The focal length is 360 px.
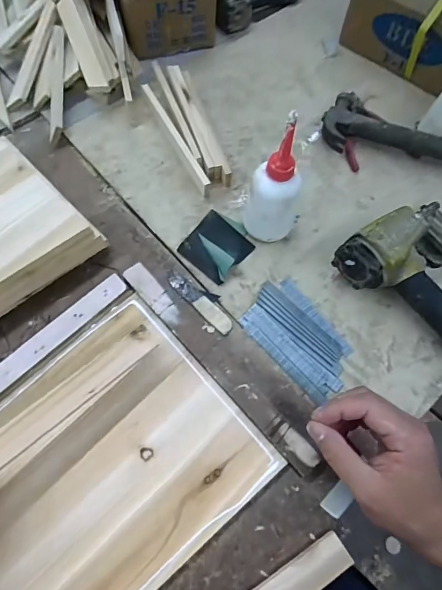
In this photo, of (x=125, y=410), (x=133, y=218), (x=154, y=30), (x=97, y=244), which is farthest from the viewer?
(x=154, y=30)

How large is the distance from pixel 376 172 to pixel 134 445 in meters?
0.472

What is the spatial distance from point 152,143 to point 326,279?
0.315 meters

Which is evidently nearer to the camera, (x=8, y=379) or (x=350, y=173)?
(x=8, y=379)

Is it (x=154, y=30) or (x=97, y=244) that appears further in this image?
(x=154, y=30)

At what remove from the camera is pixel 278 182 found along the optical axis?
0.380 metres

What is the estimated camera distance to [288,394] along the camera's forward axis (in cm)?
38.1

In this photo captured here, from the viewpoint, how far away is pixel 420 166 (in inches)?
20.56

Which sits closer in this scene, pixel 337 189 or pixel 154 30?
pixel 337 189

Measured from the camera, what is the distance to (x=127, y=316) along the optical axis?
40.0 cm

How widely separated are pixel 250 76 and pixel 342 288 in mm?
393

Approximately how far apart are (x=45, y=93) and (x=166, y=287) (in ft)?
1.195

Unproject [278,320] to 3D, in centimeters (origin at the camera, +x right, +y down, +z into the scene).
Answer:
(6.7, 3.0, 42.0)

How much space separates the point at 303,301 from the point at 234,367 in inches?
4.81

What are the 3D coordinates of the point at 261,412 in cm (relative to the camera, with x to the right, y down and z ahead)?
(4.1, 11.8, 35.8)

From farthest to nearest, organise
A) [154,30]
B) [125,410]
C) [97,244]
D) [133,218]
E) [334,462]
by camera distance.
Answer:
[154,30]
[133,218]
[97,244]
[125,410]
[334,462]

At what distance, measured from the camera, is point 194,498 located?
1.086 feet

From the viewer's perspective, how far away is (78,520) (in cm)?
31.9

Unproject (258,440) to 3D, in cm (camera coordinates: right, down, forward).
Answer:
(3.7, 14.2, 35.1)

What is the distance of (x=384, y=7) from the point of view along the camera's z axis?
53.8 cm

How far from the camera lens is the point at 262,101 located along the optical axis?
560 millimetres

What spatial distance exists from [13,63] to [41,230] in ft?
1.211

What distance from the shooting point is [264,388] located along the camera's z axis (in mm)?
380
